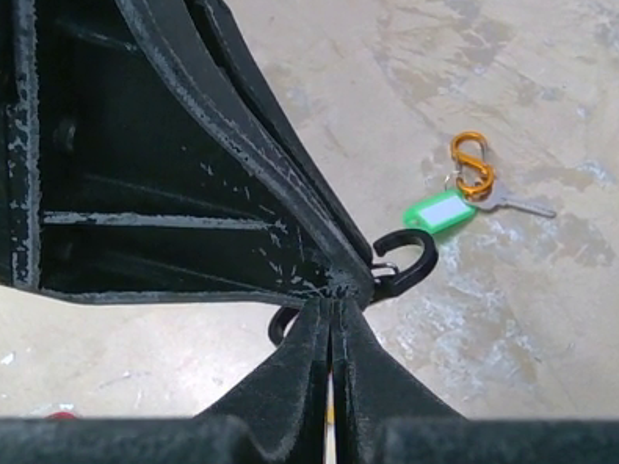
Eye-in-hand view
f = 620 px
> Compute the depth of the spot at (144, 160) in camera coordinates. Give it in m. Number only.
0.13
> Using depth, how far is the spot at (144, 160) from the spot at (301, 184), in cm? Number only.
3
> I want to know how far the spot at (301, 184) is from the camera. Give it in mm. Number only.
138
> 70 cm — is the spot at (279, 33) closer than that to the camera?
Yes
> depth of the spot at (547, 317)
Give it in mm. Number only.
315
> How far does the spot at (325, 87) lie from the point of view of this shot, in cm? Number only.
44
